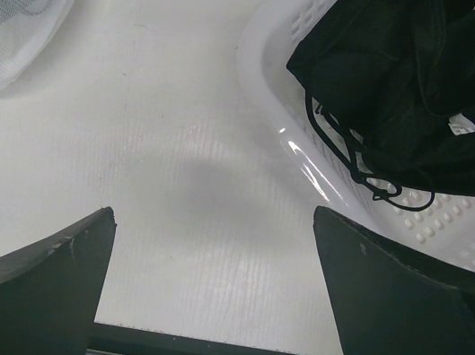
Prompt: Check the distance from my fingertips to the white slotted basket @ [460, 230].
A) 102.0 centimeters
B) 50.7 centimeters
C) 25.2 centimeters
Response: C

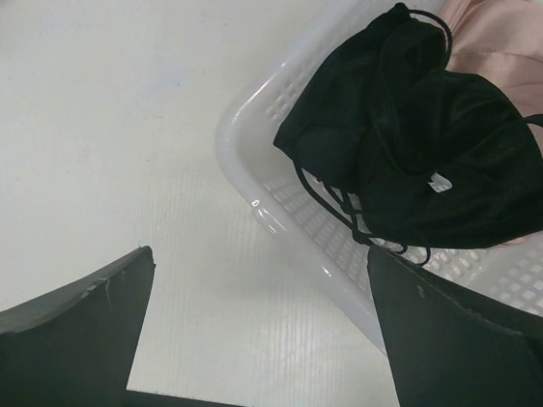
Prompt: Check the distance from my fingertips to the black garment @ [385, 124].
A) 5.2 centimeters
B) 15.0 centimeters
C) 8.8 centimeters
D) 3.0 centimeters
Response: B

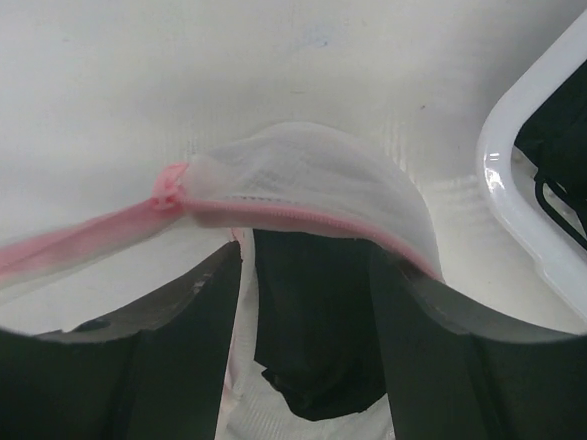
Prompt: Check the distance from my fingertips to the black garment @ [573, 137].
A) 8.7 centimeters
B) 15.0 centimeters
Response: B

